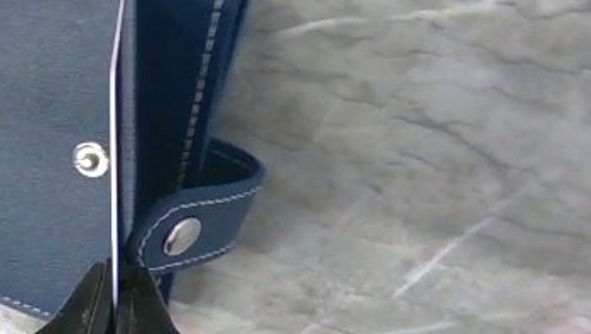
> farther from camera: the spot at pixel (257,328) or the spot at pixel (53,80)?
[A] the spot at pixel (53,80)
[B] the spot at pixel (257,328)
[B] the spot at pixel (257,328)
